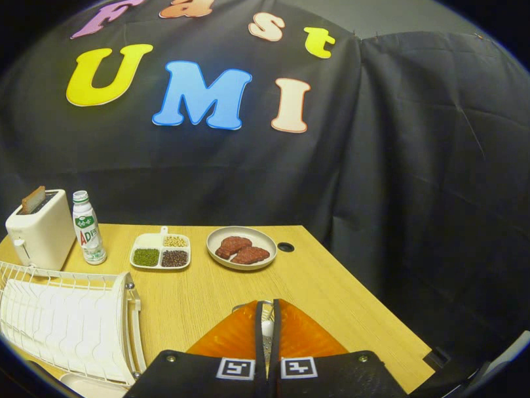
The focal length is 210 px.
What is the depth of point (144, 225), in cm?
61.8
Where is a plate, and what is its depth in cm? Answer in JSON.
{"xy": [261, 241], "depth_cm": 64.3}
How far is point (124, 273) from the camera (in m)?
0.288
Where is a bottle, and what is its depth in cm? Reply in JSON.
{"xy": [98, 254], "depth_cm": 37.7}
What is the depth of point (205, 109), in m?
0.696
